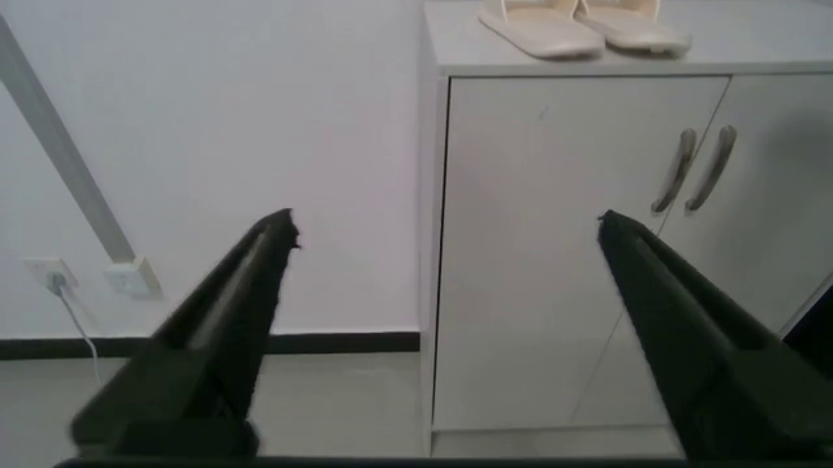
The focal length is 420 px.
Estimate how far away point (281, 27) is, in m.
0.520
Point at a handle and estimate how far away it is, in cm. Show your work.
Location: (726, 137)
Edge pixels: (692, 211), (732, 128)
Size in pixels = sqrt((732 - 692)^2 + (211 - 128)^2) = 92 px
Real size ≈ 8.2 cm
Distance = focal length * real size / size in pixels = 420 * 8.2 / 92 = 37.4 cm
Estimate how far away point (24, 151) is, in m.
0.593
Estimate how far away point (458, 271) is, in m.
0.440
